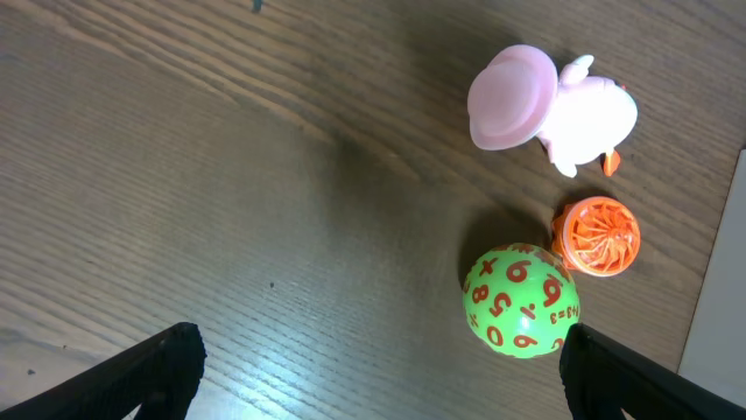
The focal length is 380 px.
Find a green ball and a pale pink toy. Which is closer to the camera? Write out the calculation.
Green ball: at (521, 301), depth ~ 19.8 cm
Pale pink toy: at (574, 110), depth ~ 23.6 cm
Comparison: 19.8 < 23.6
Closer: green ball
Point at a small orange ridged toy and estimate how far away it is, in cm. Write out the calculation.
Position in the image: (597, 228)
Edge pixels: (555, 236), (640, 236)
Apparent size = 640 - 555 = 85 px
True size ~ 5.5 cm
Depth = focal length * true size / apparent size = 380 * 5.5 / 85 = 24.6 cm
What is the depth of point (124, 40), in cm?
25.7
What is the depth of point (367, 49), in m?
0.269
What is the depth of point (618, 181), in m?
0.274
